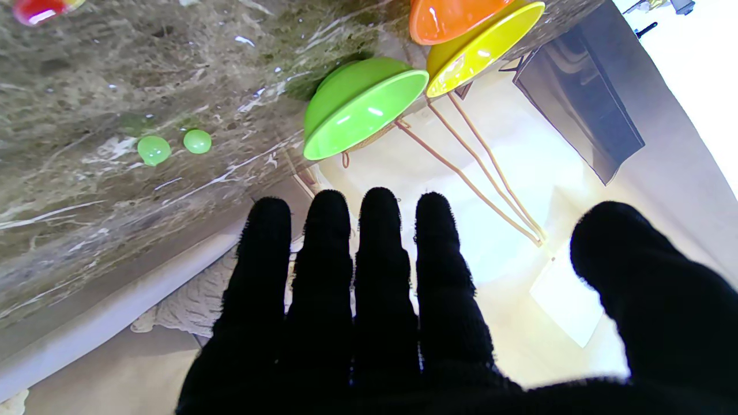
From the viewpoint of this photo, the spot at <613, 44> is 108.1 centimetres away.
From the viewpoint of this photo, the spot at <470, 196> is 77.3 centimetres away.
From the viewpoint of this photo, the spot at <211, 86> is 21.4 centimetres away.
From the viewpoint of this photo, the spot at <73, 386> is 41.1 centimetres away.
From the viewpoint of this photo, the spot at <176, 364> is 44.6 centimetres away.
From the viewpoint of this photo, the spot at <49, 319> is 44.2 centimetres away.
